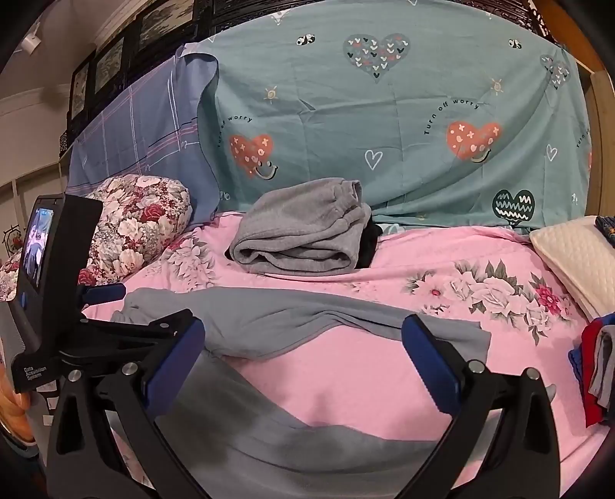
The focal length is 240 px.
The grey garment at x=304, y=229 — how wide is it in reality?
9.0 inches.
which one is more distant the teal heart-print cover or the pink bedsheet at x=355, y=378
The teal heart-print cover.
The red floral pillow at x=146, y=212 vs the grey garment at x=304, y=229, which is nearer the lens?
The grey garment.
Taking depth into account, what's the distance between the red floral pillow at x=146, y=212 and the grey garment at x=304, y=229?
17.9 inches.
